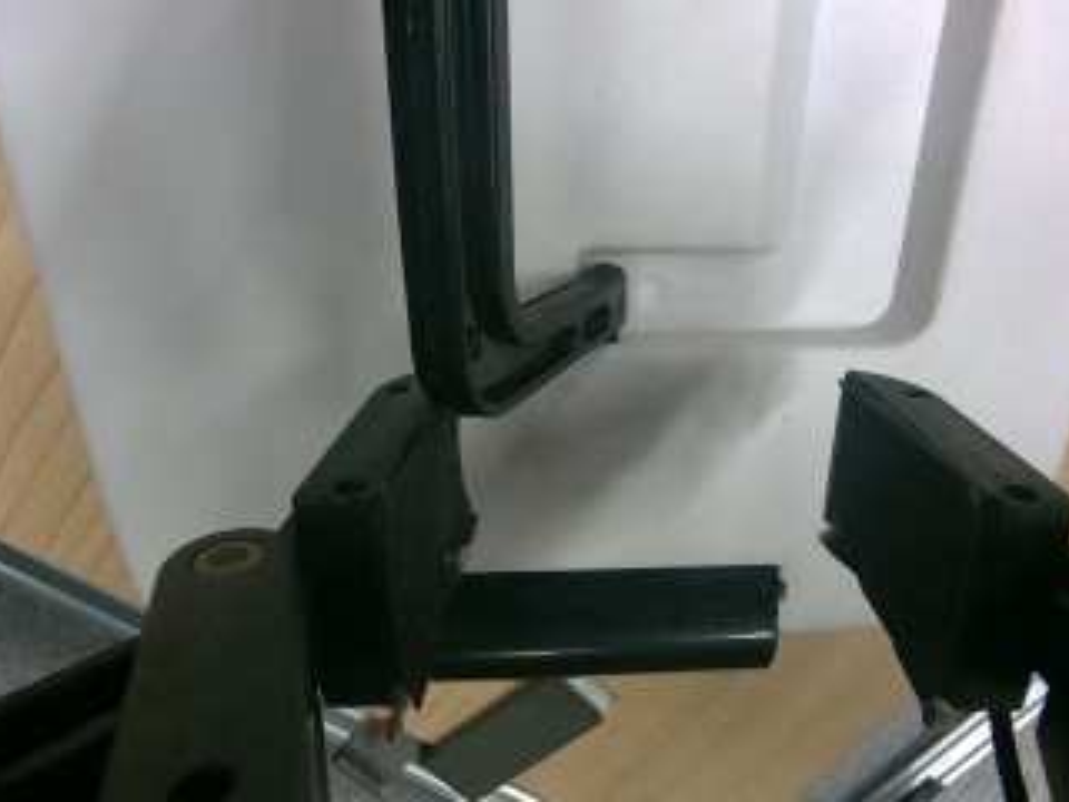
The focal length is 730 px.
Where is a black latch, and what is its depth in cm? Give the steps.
Location: (609, 619)
Edge pixels: (607, 569), (610, 672)
Apparent size = √((610 − 607)² + (672 − 569)²) = 103 px
True size ≈ 2.0 cm
Distance = focal length × true size / apparent size = 730 × 2.0 / 103 = 14.2 cm
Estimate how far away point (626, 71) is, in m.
0.109
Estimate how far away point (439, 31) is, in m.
0.065
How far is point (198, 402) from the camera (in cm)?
12.5
